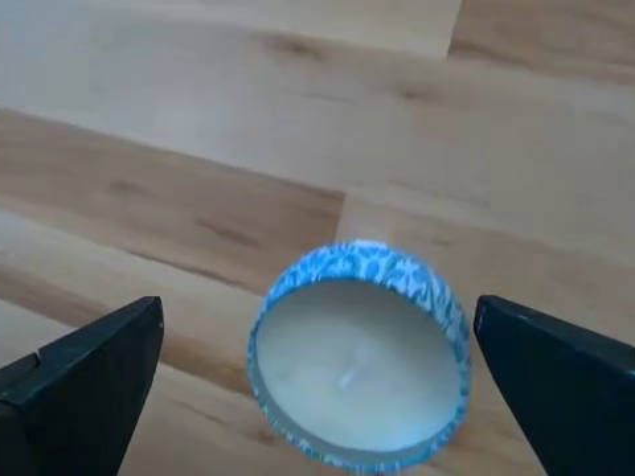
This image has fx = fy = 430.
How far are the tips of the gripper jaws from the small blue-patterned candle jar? 14 millimeters
